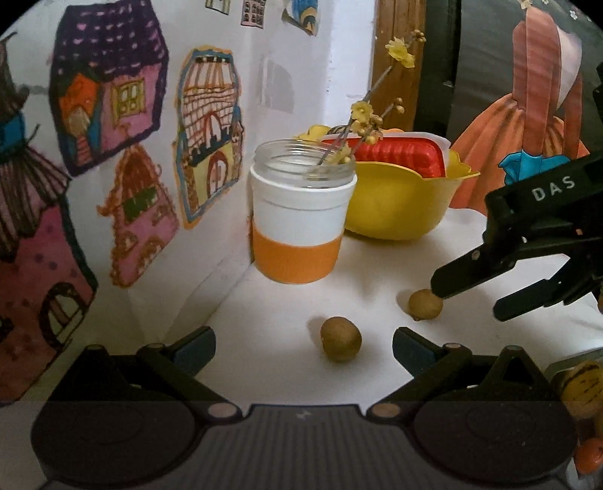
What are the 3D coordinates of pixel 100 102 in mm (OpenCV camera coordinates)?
(-70, -55, 65)

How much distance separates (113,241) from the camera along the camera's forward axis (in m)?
0.092

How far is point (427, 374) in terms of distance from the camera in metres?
0.074

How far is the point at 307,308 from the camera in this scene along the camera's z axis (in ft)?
0.722

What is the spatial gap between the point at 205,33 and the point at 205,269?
15.0cm

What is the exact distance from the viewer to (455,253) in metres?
0.308

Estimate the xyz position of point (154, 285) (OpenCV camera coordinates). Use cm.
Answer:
(-7.3, 1.2, 12.3)

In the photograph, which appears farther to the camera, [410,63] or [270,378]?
[410,63]

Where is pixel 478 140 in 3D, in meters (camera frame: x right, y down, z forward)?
(0.419, -0.292, 0.529)

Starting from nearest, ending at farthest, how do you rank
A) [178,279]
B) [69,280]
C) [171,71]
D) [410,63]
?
[69,280] → [171,71] → [178,279] → [410,63]

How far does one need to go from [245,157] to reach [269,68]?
87 mm

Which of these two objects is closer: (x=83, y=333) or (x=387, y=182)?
(x=83, y=333)

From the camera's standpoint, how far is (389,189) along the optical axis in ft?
0.785

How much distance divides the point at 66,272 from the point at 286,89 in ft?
0.850

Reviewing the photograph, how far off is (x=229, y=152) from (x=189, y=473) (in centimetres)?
18.1

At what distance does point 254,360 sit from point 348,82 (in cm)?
41.8

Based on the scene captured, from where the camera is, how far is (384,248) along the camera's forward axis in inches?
11.97

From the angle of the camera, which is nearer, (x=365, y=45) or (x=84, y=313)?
(x=84, y=313)

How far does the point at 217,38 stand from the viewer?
12.0cm

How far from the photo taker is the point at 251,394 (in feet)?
0.507

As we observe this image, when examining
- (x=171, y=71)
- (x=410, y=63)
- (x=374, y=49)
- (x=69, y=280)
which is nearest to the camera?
(x=69, y=280)

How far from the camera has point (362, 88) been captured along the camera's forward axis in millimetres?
377

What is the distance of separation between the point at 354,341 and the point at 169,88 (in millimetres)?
177
